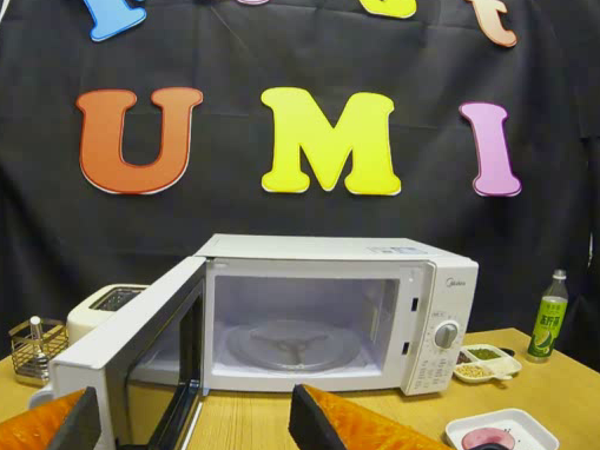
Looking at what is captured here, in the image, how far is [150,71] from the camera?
84.3 cm

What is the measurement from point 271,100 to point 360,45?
0.332 metres

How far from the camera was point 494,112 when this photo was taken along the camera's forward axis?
0.971 metres

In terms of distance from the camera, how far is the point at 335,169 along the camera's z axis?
3.044 feet

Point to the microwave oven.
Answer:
[335, 312]

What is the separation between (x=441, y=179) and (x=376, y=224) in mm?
231

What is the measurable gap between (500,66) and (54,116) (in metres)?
1.323

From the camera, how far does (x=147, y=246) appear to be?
0.837m

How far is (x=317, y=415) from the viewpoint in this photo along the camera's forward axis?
123 millimetres

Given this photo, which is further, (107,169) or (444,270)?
(107,169)

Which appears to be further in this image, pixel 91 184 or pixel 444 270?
pixel 91 184

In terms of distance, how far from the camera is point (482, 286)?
976mm

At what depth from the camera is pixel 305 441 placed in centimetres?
12.4

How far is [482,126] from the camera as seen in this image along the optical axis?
37.94 inches

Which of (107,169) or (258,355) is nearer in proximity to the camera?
(258,355)

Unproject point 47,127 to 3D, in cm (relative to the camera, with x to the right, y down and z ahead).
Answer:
(-62.8, -29.5, 77.6)

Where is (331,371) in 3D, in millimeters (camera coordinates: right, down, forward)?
(59, 255, 546)

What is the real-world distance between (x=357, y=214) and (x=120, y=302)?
2.009 ft
